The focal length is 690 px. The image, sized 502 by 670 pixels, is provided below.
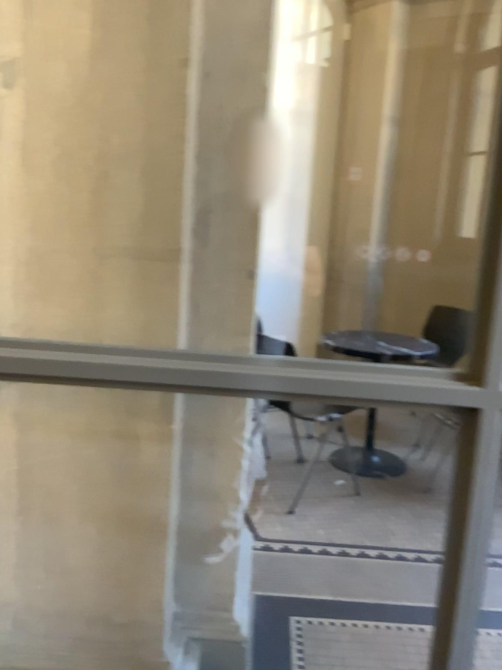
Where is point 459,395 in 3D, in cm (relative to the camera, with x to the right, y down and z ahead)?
(38, 11, 127)

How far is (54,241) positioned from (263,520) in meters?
1.96

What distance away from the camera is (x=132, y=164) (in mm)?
1630

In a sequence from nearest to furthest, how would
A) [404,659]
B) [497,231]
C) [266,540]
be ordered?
[497,231]
[404,659]
[266,540]

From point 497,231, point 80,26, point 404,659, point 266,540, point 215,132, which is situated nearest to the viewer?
point 497,231

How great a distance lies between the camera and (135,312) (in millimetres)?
1694

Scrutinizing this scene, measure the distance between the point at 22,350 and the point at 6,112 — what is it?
2.12ft

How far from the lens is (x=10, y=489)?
5.88ft

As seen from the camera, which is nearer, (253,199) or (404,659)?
(253,199)

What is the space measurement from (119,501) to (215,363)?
682 mm

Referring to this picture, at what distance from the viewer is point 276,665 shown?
7.41 ft

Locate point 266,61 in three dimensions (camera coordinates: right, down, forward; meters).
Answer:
(0.04, -0.70, 1.75)

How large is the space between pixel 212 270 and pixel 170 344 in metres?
0.27

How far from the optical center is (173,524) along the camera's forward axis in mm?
1977

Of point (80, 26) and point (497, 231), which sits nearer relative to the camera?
point (497, 231)

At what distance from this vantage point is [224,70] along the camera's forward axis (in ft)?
5.77

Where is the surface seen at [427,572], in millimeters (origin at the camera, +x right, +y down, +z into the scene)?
(725, 974, 2867)

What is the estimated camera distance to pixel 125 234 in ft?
5.45

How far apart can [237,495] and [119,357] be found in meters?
0.81

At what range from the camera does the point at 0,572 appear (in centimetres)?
184

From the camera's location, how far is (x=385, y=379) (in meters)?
1.28

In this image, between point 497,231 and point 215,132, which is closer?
point 497,231

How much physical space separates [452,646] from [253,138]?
4.10 ft
